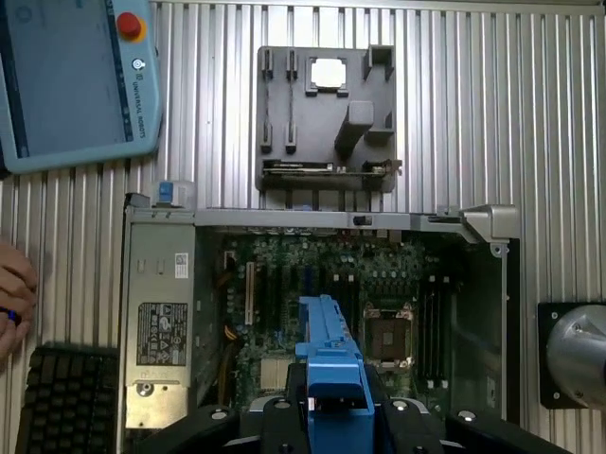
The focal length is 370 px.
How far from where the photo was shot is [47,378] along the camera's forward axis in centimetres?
50.2

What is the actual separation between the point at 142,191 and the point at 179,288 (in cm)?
23.1

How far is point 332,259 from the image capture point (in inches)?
20.98

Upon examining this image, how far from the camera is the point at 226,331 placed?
49.3 cm

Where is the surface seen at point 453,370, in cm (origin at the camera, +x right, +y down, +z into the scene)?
(21.4, 19.8, 52.6)

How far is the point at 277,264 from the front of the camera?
0.53m

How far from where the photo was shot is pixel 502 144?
57.0cm

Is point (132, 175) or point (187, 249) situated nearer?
point (187, 249)

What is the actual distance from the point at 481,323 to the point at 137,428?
407mm

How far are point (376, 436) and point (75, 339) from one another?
0.57m

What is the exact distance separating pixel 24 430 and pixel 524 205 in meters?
0.79

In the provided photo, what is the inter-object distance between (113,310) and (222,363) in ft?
0.69

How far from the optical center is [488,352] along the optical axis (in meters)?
0.43

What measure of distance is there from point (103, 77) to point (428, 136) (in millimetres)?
480

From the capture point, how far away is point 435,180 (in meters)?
0.56

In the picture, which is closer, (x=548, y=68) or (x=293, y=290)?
(x=293, y=290)

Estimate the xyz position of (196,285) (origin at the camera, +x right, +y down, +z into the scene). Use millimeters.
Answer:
(-112, 57, 393)

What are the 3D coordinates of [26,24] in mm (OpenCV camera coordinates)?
(-392, -295, 525)

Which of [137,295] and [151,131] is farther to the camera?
[151,131]

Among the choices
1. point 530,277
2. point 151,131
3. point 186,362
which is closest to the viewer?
point 186,362

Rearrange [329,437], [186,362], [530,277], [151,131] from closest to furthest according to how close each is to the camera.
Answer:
[329,437]
[186,362]
[151,131]
[530,277]

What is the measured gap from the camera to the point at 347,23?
57.0 centimetres

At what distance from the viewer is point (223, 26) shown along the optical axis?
1.844 feet
